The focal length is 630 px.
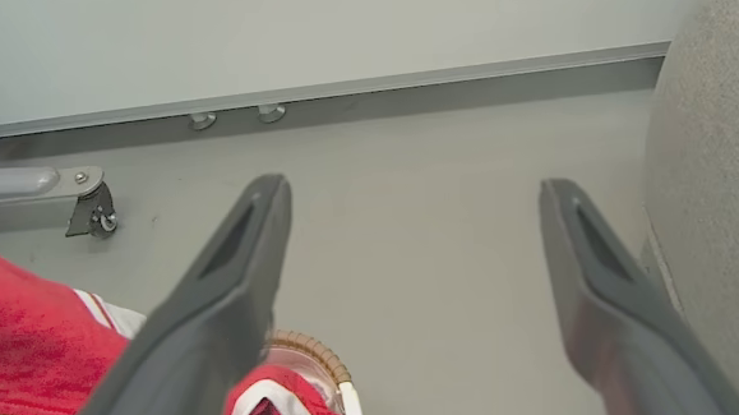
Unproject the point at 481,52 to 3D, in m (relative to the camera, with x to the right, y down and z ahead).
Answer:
(0.132, -0.180, 0.715)

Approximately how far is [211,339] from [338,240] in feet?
1.998

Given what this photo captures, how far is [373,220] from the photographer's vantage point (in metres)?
0.701

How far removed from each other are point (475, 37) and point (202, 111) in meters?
0.397

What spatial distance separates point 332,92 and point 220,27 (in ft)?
0.507

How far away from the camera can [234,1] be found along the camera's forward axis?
2.250ft

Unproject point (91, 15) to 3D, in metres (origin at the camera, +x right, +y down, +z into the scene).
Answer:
(-0.321, -0.221, 0.712)

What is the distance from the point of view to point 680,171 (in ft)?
1.256

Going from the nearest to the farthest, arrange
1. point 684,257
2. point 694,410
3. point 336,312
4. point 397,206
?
point 694,410 → point 684,257 → point 336,312 → point 397,206

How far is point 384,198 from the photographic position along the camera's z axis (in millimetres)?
719

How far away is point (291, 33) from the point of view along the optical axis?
2.336ft

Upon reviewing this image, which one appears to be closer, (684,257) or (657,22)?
(684,257)

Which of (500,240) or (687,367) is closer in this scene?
(687,367)

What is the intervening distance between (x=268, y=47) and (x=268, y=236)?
0.670 metres

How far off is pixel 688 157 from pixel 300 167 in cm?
49.8

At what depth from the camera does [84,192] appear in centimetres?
73.3

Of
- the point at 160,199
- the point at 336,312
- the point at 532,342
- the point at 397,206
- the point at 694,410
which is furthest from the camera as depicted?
the point at 160,199

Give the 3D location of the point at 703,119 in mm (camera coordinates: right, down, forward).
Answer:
(191, -50, 346)

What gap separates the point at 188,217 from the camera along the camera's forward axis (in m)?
0.769

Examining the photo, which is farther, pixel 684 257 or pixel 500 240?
pixel 500 240

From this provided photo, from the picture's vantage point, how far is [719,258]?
33.7cm

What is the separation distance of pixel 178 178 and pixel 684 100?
630 millimetres

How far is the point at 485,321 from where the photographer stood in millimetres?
588
